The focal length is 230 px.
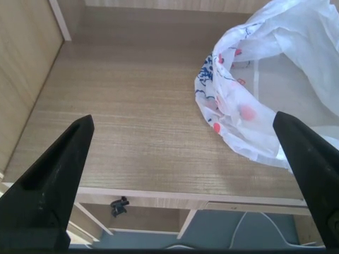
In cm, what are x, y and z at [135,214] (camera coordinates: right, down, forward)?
(-11.5, 30.1, 79.8)

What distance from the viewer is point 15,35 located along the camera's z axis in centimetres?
32.7

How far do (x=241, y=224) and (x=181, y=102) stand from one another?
2.369ft

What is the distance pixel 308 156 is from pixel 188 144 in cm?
26.4

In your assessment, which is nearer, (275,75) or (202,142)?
(202,142)

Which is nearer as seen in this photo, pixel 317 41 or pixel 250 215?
pixel 317 41

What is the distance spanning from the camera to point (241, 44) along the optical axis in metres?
0.451

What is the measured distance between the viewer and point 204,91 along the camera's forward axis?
1.322 feet

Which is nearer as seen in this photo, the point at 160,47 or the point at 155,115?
the point at 155,115

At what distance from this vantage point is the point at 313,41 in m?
0.414

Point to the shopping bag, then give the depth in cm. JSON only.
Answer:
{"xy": [288, 91], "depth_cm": 42.8}

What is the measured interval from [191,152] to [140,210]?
1.764 ft

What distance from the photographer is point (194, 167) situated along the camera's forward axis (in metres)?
0.337

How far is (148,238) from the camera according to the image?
85.1 centimetres

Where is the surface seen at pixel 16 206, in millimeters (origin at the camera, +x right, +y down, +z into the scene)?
(-47, 25, 70)

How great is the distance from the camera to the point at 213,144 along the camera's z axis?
1.183ft

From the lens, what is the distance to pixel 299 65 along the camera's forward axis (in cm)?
45.2

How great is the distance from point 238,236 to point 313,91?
678 millimetres
